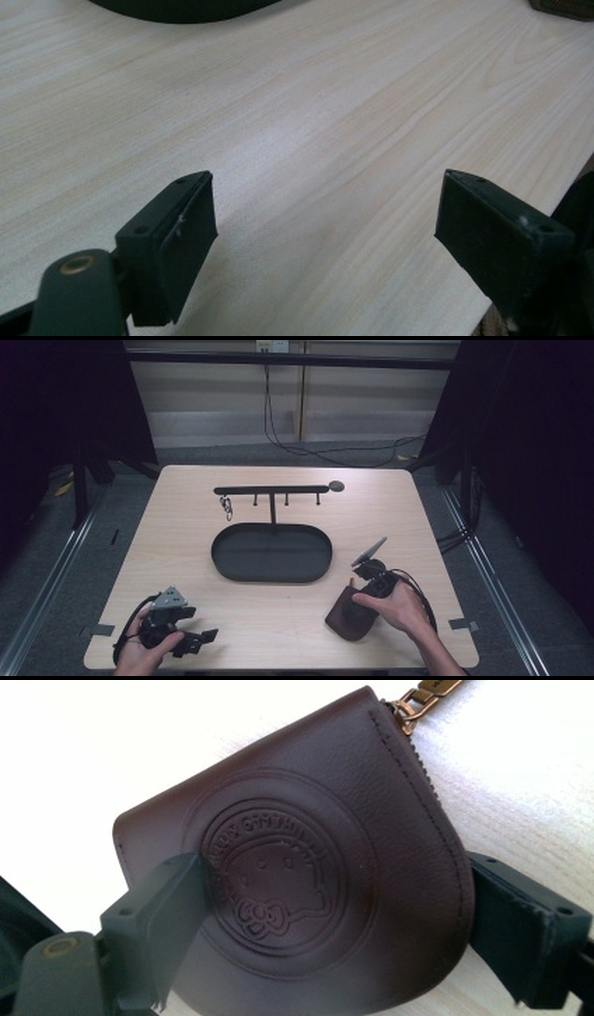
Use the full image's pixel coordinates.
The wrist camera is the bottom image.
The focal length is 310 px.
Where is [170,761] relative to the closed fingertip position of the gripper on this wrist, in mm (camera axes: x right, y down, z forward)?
(-59, -41, 9)

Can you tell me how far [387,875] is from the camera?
80mm

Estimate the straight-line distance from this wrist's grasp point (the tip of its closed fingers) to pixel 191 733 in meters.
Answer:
0.070

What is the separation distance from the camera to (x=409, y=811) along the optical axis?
7.5 centimetres

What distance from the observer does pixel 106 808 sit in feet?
0.448

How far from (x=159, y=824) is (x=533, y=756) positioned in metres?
0.114

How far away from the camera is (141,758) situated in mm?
125

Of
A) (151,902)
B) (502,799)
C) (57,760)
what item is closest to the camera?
(151,902)

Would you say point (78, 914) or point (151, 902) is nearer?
point (151, 902)

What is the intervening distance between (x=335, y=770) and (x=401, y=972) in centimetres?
5.9

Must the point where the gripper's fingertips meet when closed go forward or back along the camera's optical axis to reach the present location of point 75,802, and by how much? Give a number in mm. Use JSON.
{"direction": "forward", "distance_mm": 29}

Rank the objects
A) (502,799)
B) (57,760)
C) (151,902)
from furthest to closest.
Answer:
(57,760)
(502,799)
(151,902)

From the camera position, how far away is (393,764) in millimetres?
74

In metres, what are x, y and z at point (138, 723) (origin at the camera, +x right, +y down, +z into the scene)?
(-0.064, -0.051, 0.122)

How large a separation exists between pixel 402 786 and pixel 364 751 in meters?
0.013

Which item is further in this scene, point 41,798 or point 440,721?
point 41,798

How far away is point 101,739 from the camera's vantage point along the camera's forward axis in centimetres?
12.9

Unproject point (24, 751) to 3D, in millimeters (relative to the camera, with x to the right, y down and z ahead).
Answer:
(-130, -47, 145)

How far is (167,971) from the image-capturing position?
68 millimetres

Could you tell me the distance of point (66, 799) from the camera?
5.63 inches

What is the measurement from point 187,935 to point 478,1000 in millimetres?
101

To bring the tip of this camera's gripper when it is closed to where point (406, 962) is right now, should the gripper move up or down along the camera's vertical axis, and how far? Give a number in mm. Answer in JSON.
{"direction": "down", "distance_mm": 25}

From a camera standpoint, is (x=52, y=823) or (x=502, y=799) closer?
(x=502, y=799)

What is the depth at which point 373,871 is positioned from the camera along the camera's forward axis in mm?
81

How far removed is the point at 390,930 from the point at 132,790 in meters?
0.116

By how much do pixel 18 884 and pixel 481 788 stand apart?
22.5 centimetres

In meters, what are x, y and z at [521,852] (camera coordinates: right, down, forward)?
(0.069, 0.002, 0.092)
